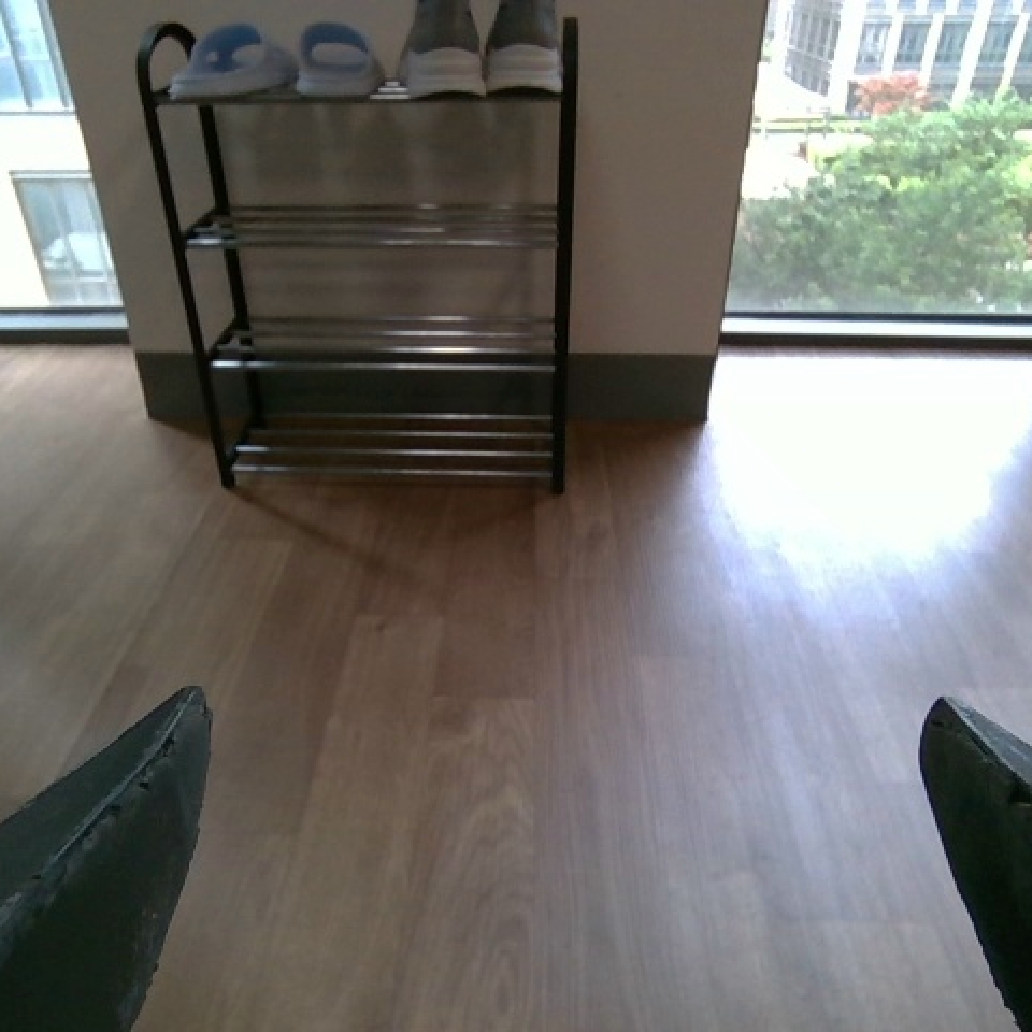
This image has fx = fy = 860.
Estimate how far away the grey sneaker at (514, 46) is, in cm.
94.5
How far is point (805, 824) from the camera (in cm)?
73.1
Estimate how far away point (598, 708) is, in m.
0.849
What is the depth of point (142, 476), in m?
1.233
